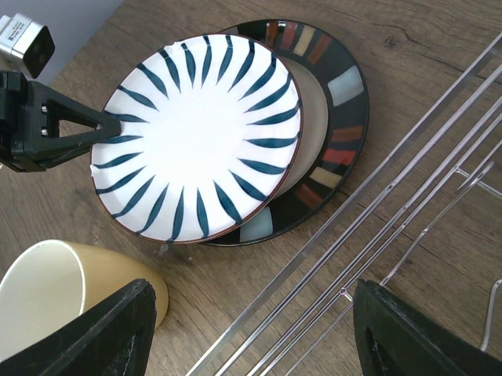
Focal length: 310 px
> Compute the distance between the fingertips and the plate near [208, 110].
22.8 centimetres.
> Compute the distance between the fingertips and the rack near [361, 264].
15.4 centimetres.
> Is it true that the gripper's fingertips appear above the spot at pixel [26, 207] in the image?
No.
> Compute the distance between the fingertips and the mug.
20.4 centimetres.
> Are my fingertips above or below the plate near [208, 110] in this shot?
Below.
